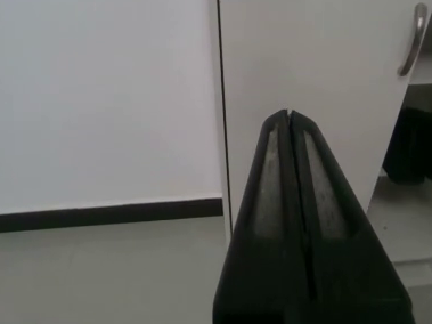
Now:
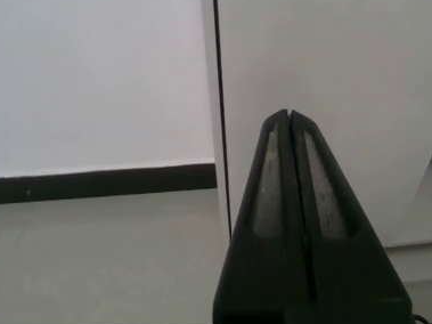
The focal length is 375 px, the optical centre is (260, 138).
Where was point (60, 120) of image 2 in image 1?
[107, 169]
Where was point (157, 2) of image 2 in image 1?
[183, 94]
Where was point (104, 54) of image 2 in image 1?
[143, 126]
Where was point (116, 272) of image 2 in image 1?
[148, 282]
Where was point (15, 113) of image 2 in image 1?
[73, 165]
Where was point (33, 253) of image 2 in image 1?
[84, 268]
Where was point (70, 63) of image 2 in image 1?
[117, 132]
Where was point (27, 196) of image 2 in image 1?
[76, 223]
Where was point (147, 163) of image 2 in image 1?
[169, 198]
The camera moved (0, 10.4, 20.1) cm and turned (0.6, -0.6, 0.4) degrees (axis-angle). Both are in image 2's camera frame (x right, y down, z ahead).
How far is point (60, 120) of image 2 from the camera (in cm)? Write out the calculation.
In image 1: (107, 169)
Lens distortion: small
With the camera's turn undone = (107, 169) rotated by (-0.6, 0.6, -0.4) degrees = (112, 174)
Shift in y = 174 - 120 = 54 px
Pixels from centre = 174 - 138 = 36 px
Depth = (focal length * move down - pixels from centre * move ahead) / shift = (375 * 10.4 - 36 * 20.1) / 54 = (3900 - 723.6) / 54 = 3176.4 / 54 = 58.8 cm
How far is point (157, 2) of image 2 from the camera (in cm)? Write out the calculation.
In image 1: (183, 94)
Lens distortion: small
With the camera's turn undone = (183, 94) rotated by (-0.6, 0.6, -0.4) degrees = (187, 99)
Shift in y = 99 - 2 = 97 px
Pixels from centre = 99 - 138 = -39 px
Depth = (focal length * move down - pixels from centre * move ahead) / shift = (375 * 10.4 - (-39) * 20.1) / 97 = (3900 - (-783.9)) / 97 = 4683.9 / 97 = 48.3 cm
